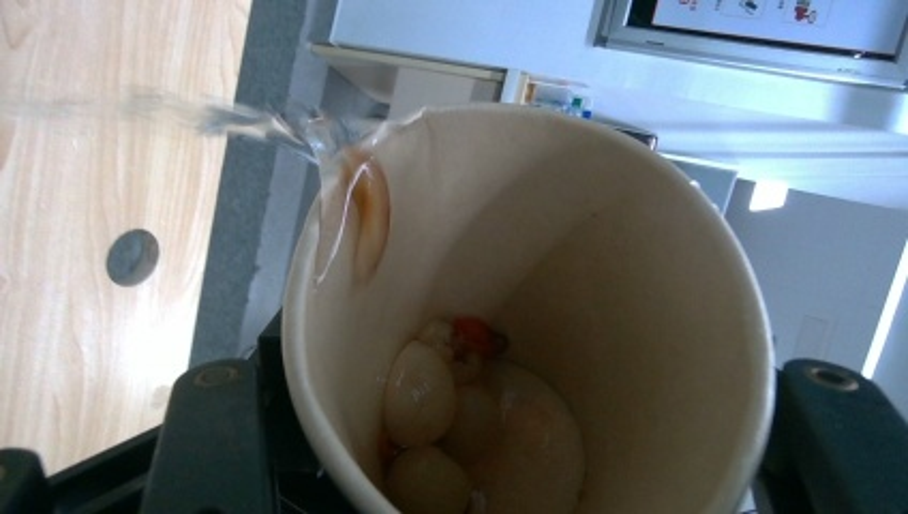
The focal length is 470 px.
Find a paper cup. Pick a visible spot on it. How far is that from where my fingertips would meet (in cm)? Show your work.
Where the fingertips would meet: at (489, 284), depth ≈ 11.2 cm
Paper cup: at (560, 238), depth ≈ 11.6 cm
Ahead = object depth − fingertip depth = 11.6 − 11.2 = 0.4 cm
Right of the fingertips ≈ 1.8 cm
Down from the fingertips ≈ -1.1 cm
Straight-line distance = √(ahead² + right² + down²) = √(0.4² + 1.8² + (-1.1)²) = 2.1 cm
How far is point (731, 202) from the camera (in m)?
2.001
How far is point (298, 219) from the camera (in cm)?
172.8
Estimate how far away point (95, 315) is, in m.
0.368
